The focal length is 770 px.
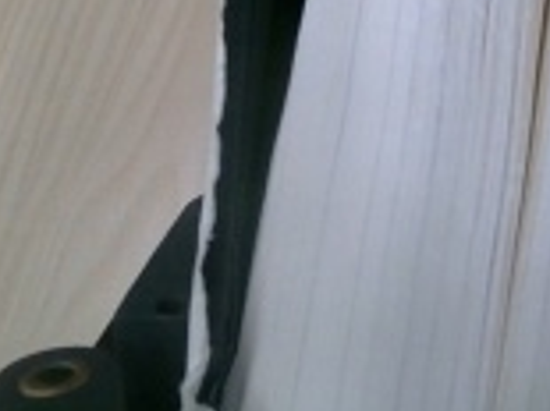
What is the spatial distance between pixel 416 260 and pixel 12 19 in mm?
297

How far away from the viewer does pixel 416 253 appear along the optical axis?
73 mm

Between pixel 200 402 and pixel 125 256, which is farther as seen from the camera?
pixel 125 256

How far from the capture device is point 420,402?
7.1 centimetres

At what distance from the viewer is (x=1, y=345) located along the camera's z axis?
0.285 m

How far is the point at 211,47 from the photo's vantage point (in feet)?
1.035

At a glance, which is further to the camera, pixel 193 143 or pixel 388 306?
pixel 193 143

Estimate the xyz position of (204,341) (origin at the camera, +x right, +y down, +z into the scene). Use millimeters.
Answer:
(-7, 13, 78)

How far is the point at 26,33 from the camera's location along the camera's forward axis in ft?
1.075

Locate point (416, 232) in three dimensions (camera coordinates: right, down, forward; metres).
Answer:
(0.014, 0.003, 0.073)

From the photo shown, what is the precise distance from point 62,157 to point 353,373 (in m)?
0.253

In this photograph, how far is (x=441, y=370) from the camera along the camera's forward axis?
0.071m

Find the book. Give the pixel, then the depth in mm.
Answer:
(452, 299), 71 mm

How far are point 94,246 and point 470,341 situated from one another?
238 mm

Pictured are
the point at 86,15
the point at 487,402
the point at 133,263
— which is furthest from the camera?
the point at 86,15

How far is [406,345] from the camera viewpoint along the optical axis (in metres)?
0.072

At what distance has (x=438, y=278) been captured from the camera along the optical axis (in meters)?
0.072

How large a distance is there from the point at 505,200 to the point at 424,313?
0.013 metres
